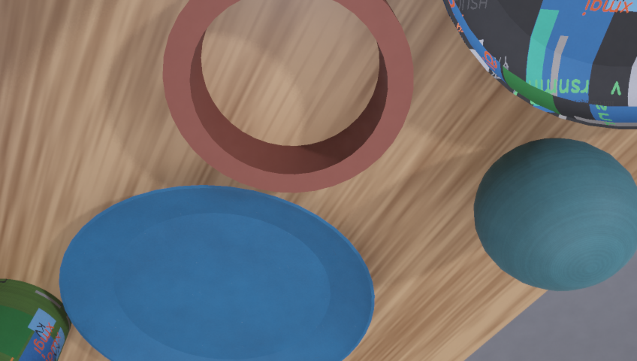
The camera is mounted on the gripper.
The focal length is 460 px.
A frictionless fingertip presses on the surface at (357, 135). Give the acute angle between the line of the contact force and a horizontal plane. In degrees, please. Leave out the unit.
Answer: 0
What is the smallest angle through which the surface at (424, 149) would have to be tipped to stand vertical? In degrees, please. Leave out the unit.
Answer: 90
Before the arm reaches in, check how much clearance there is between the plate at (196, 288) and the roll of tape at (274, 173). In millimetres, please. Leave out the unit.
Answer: 9
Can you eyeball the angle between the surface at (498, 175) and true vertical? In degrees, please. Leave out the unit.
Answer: 6
